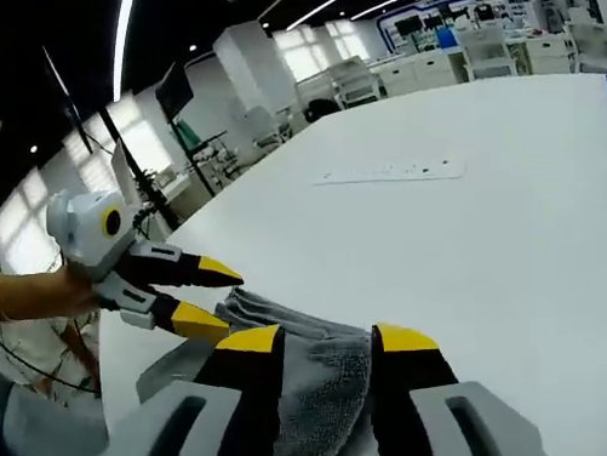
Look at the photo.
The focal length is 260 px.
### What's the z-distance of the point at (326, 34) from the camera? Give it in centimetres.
approximately 515.6 cm

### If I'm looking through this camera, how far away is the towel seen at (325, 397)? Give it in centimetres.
approximately 15.3 cm

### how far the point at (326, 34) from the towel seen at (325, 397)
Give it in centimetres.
approximately 710.0 cm

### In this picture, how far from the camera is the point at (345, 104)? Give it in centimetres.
approximately 255.7 cm

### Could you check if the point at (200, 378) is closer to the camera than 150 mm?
yes

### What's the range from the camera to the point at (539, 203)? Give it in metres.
approximately 0.182 m

